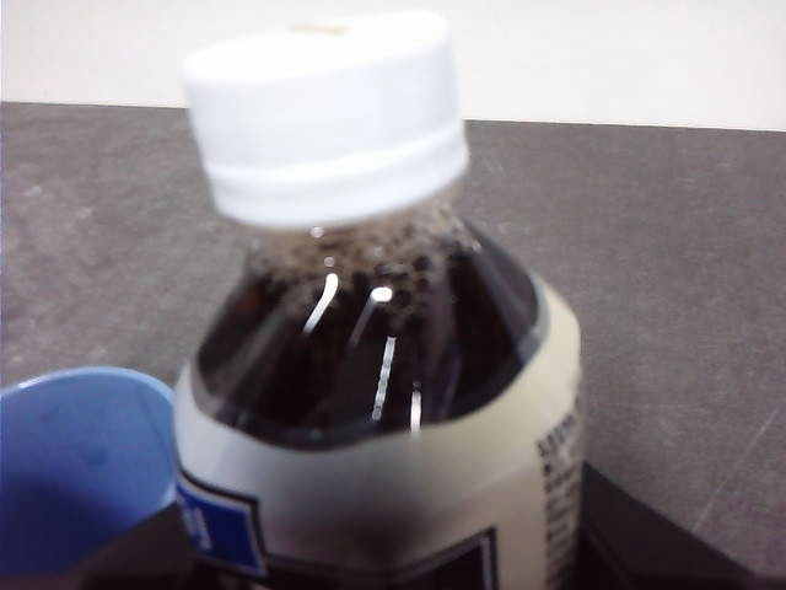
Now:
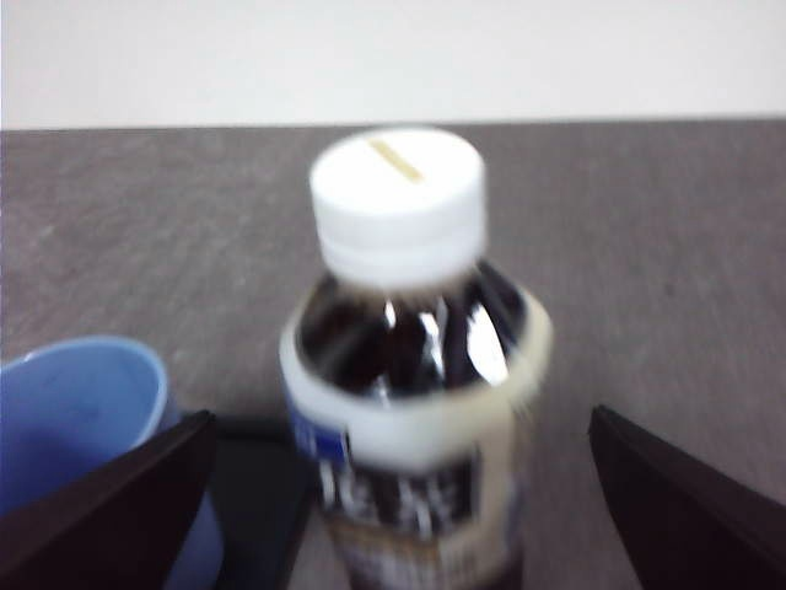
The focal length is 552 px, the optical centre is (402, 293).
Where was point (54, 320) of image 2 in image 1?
[81, 314]
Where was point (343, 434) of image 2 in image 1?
moved
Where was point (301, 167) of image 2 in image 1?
hidden
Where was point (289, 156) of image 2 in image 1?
hidden
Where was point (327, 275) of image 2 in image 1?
moved
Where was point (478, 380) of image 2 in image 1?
moved
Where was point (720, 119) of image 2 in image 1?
out of view
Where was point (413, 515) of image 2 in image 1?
out of view
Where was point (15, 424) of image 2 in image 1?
[5, 469]
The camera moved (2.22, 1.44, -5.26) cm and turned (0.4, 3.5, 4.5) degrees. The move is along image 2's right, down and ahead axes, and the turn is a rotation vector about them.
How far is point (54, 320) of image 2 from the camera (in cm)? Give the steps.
Same point in image 1: (81, 314)
Lens distortion: small
Corrected for the turn = (81, 314) rotated by (-0.4, -3.5, -4.5) degrees = (37, 346)
Disparity in y = 346 − 320 = 26 px
Pixels from centre = 346 − 293 = 53 px
Depth = (focal length × move down − pixels from centre × move ahead) / disparity = (552 × 1.44 − 53 × (-5.26)) / 26 = (794.88 − (-278.78)) / 26 = 1073.66 / 26 = 41.3 cm
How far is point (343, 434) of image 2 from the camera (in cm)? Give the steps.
Same point in image 1: it moved, so can't triangulate
Depth by eye ≈ 10.6 cm
